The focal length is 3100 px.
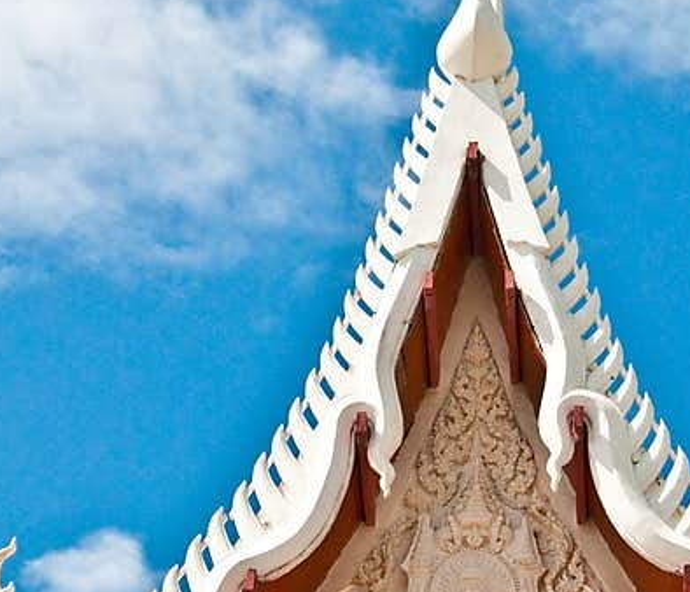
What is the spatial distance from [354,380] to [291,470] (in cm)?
52

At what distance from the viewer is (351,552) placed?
14763mm

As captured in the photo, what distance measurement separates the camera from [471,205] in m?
15.6

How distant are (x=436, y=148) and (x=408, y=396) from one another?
1327 mm

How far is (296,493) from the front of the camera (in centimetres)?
1457

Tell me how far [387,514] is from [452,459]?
475mm

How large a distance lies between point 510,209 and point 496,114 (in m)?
0.69

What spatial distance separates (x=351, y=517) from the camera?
14754mm

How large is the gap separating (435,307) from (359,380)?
630 millimetres

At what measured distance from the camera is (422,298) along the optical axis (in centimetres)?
1506

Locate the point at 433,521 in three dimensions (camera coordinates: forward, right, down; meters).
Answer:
(14.92, 0.43, 1.08)

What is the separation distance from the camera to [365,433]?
14.6m

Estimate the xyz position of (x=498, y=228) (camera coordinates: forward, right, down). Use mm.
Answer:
(15377, 759, -334)

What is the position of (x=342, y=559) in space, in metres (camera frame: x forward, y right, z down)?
(14.73, -0.01, 1.25)

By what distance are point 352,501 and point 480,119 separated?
2.26m

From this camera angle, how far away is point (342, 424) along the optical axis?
1458cm

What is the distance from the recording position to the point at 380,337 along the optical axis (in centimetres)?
1484

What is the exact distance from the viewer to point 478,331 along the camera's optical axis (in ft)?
51.0
